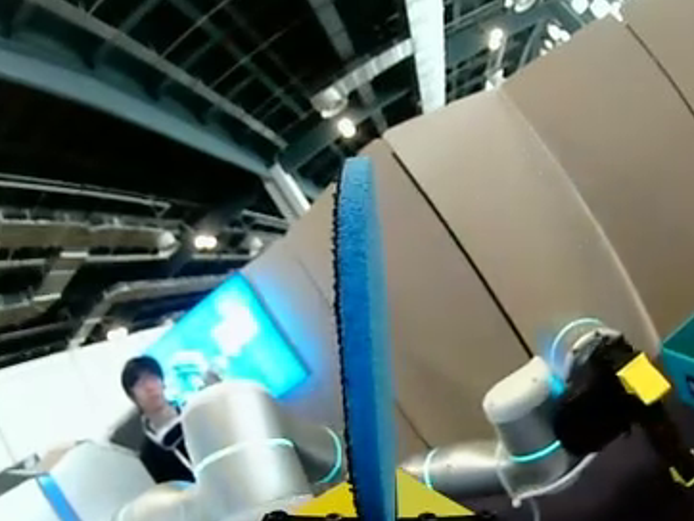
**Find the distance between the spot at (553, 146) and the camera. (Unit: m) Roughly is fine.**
1.8 m

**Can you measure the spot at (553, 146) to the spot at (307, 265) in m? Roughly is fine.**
1.4 m

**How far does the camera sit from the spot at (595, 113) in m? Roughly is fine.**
1.6 m

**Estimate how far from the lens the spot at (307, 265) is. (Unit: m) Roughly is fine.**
2.1 m

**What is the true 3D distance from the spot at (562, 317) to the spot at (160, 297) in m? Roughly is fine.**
6.1 m

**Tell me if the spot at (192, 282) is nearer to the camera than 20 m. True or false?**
true

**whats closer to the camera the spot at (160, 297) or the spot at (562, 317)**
the spot at (562, 317)

